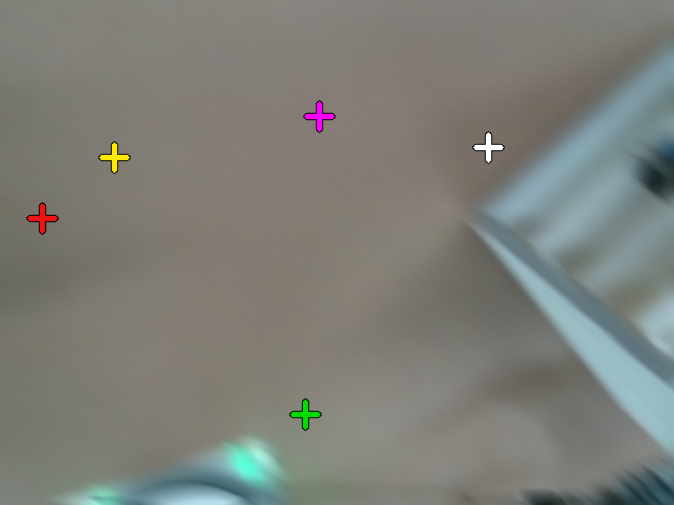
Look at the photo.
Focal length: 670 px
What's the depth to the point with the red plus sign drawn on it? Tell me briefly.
I'd say 0.500 m.

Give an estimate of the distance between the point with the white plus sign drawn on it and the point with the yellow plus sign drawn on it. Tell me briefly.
It's about 0.306 m.

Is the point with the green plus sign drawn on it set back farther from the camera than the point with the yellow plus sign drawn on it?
Yes

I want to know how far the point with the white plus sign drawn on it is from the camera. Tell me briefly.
It's roughly 0.578 m from the lens.

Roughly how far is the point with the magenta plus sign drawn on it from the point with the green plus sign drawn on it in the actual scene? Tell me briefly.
Just about 0.297 m.

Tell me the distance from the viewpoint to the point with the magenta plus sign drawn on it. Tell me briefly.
Roughly 0.523 m from the viewpoint.

